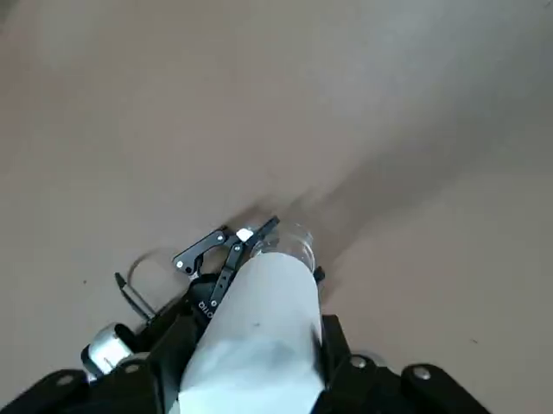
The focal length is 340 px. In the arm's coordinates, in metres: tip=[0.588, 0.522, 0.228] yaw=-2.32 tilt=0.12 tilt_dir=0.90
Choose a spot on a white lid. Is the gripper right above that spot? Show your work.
White lid: at (259, 335)
Spot straight below the gripper: (259, 325)
Error right in the image ≈ 0.007 m
Error up in the image ≈ 0.015 m (measured in the arm's xy plane; from this camera angle, the point appears below the landing spot)
Image right, in the arm's axes = (cos(yaw), sin(yaw)) = (cos(-2.32), sin(-2.32)) = (-0.681, -0.732)
Image up, in the arm's axes = (-sin(yaw), cos(yaw)) = (0.732, -0.681)
Move = error right × image right + error up × image up = 0.007 × (-0.681, -0.732) + 0.015 × (0.732, -0.681) = (0.006, -0.015) m
Goal = tip + move = (0.588, 0.522) + (0.006, -0.015) = (0.594, 0.507) m
Length of the move = √(0.006² + (-0.015)²) = 0.016 m
Lined up (within 0.02 m)? 0.016 < 0.02, so yes
